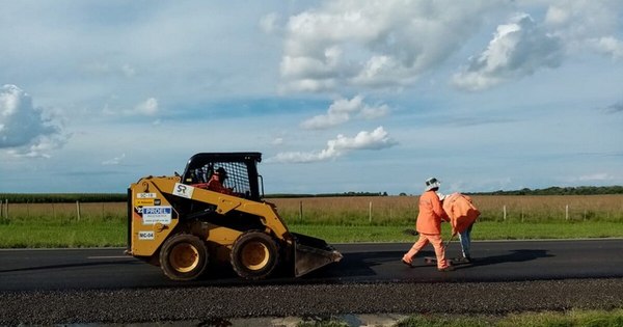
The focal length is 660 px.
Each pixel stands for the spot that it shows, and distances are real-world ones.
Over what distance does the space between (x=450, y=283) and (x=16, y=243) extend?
12709 millimetres

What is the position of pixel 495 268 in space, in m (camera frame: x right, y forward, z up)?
(3.47, 12.36, -1.97)

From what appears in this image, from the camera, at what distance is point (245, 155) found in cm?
1152

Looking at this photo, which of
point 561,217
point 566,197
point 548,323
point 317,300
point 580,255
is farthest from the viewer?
point 566,197

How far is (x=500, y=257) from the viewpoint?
550 inches

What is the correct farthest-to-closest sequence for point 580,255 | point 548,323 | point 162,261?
point 580,255, point 162,261, point 548,323

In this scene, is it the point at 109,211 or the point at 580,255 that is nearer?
the point at 580,255

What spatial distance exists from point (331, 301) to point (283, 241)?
2618 millimetres

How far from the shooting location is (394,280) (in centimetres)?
1077

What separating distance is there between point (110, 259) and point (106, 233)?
847 cm

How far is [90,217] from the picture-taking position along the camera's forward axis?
29.6 m

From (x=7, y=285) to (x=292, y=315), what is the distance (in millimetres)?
5322

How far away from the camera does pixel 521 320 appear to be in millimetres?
7441

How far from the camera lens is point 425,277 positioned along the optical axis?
36.4 ft

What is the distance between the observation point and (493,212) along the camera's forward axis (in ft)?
105

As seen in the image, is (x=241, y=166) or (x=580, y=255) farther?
(x=580, y=255)

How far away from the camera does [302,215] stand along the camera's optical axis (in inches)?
1195

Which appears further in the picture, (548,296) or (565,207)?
(565,207)

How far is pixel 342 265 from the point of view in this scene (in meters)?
12.7

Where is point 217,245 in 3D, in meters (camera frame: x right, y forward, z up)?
(-1.59, 11.08, -1.38)

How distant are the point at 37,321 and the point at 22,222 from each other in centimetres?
2239

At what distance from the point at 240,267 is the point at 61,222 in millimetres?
19523

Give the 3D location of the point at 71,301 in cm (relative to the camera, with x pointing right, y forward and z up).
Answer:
(-321, 877, -184)
